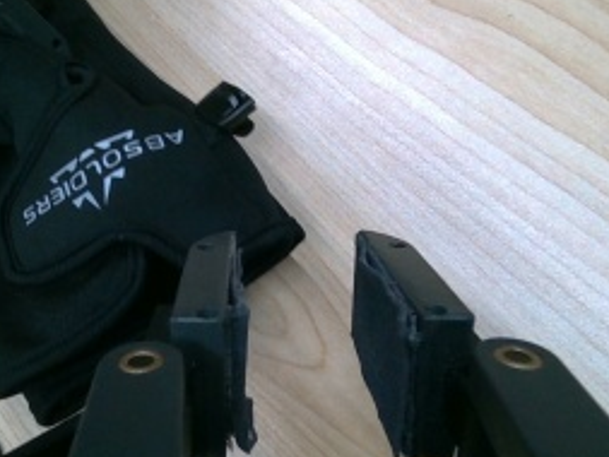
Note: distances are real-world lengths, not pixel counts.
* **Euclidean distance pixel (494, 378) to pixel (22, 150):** 12.7 cm
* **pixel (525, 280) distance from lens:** 15.1 cm
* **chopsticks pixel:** chopsticks not found
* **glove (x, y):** (90, 191)
